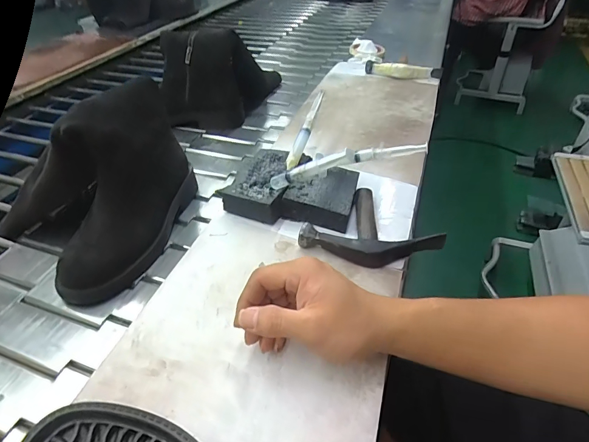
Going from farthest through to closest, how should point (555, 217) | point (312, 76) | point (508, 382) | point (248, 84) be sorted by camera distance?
point (555, 217), point (312, 76), point (248, 84), point (508, 382)

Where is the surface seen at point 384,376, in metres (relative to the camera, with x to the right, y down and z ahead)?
(0.079, 0.138, 0.333)

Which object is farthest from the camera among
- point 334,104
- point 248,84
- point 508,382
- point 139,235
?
point 248,84

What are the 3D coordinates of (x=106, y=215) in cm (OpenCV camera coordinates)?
(-24.6, -0.7, 49.1)

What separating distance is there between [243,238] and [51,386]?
0.254m

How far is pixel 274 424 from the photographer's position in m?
0.308

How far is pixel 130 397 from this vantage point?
1.063 feet

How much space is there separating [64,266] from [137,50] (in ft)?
3.595

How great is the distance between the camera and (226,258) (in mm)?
443

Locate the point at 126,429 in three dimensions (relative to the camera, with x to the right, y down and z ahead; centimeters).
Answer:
(-13.2, 16.5, 29.6)

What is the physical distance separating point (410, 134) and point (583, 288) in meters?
0.853

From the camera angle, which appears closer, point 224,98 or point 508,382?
point 508,382

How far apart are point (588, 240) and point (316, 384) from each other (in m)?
0.829

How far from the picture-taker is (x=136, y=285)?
493mm

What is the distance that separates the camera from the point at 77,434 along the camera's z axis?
29.4 centimetres

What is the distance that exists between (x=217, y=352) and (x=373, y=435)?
0.502 ft

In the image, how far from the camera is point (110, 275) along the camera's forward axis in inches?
18.52

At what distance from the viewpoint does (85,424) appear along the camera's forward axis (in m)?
0.298

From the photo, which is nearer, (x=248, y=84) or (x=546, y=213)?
(x=248, y=84)

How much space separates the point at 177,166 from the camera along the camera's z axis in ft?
1.954

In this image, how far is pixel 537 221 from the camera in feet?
4.932

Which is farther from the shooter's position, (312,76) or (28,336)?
(312,76)

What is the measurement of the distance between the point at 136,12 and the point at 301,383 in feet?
4.904
